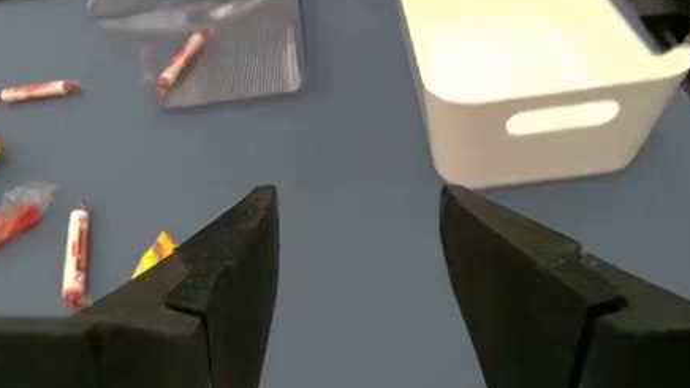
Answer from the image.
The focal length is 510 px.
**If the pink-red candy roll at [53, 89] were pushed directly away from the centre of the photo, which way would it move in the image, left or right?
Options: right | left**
left

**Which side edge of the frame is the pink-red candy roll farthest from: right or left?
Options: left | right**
right

